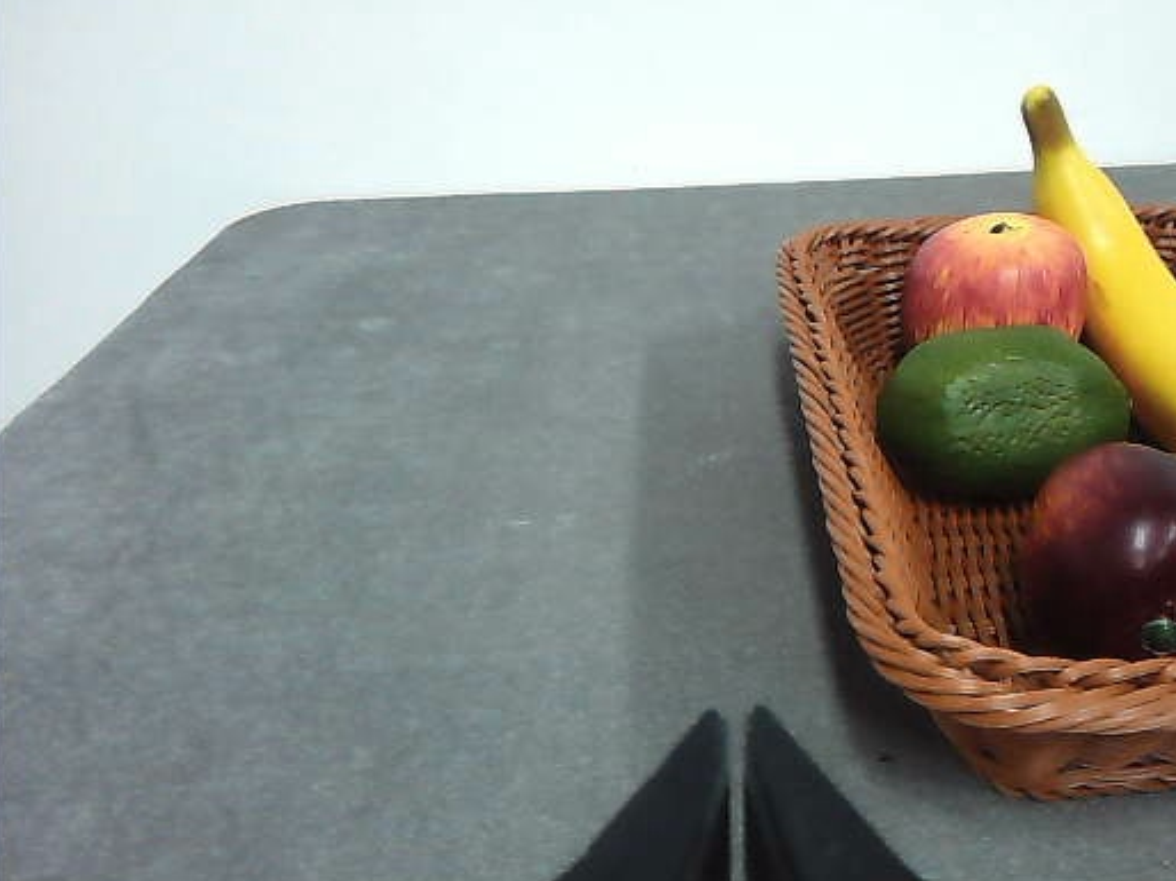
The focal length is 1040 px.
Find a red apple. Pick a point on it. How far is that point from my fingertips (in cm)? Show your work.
Where the fingertips would meet: pixel (746, 740), depth: about 12.3 cm
Red apple: pixel (996, 275), depth: about 37.0 cm
Forward = object depth - fingertip depth = 37.0 - 12.3 = 24.7 cm
Right of the fingertips: about 9.1 cm
Down from the fingertips: about -10.6 cm
Total distance = sqrt(forward^2 + right^2 + down^2) = sqrt(24.7^2 + 9.1^2 + (-10.6)^2) = 28.4 cm
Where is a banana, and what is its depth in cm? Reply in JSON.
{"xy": [1167, 332], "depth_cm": 36.9}
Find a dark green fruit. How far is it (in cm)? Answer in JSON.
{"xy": [1005, 408], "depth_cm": 32.7}
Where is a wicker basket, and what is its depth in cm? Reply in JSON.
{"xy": [1090, 699], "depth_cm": 20.8}
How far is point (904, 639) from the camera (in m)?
0.221
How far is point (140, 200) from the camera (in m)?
0.685
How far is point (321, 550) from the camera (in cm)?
35.9
